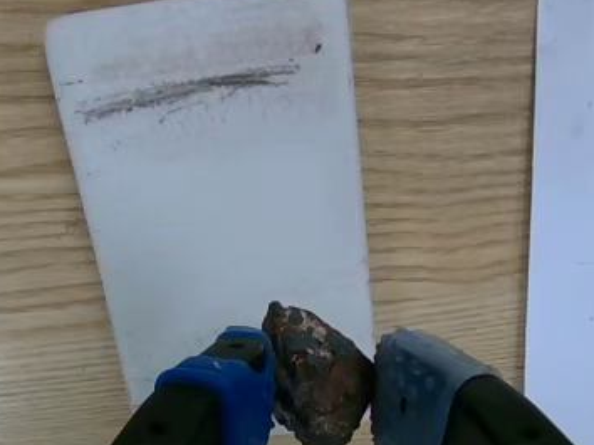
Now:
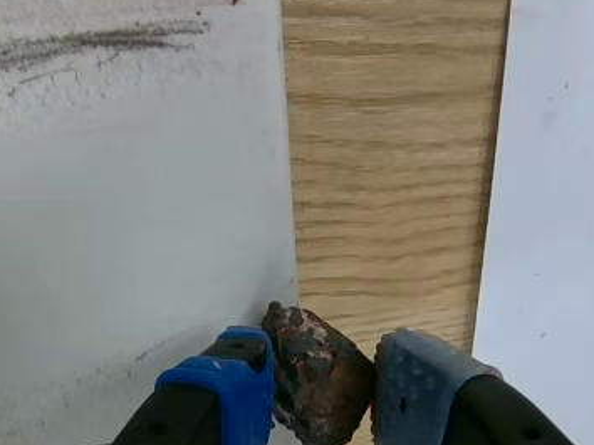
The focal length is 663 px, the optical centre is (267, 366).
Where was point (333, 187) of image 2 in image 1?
[398, 191]
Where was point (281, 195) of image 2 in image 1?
[353, 191]
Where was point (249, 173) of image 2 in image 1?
[329, 175]
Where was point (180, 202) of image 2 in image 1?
[277, 197]
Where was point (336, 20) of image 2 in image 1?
[397, 63]
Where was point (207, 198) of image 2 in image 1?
[297, 194]
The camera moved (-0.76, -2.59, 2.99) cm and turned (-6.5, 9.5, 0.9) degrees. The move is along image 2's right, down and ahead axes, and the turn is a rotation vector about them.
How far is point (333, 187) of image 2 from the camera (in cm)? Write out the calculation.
Same point in image 1: (398, 191)
Lens distortion: small
Corrected for the turn = (398, 191) rotated by (6.5, -9.5, -0.9) degrees = (286, 110)
Parallax in y = 110 - 187 = -77 px
Pixels from centre = 110 - 366 = -256 px
Depth = (focal length * move down - pixels from centre * move ahead) / parallax = (663 * (-2.59) - (-256) * 2.99) / (-77) = (-1717.17 - (-765.44)) / (-77) = -951.73 / (-77) = 12.4 cm
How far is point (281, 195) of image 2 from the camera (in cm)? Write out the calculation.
Same point in image 1: (353, 191)
Lens distortion: small
Corrected for the turn = (353, 191) rotated by (6.5, -9.5, -0.9) degrees = (240, 109)
Parallax in y = 109 - 195 = -86 px
Pixels from centre = 109 - 366 = -257 px
Depth = (focal length * move down - pixels from centre * move ahead) / parallax = (663 * (-2.59) - (-257) * 2.99) / (-86) = (-1717.17 - (-768.43)) / (-86) = -948.74 / (-86) = 11.0 cm
